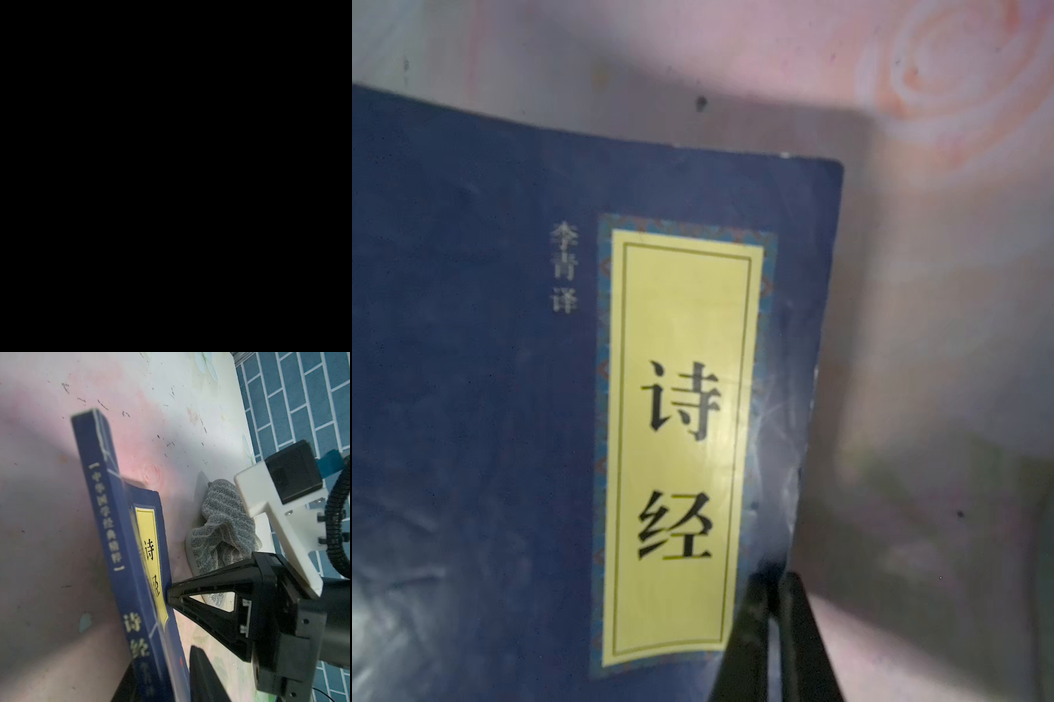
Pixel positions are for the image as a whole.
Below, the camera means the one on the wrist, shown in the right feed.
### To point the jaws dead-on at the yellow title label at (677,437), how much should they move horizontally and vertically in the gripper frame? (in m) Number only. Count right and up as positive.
(-0.02, 0.04)

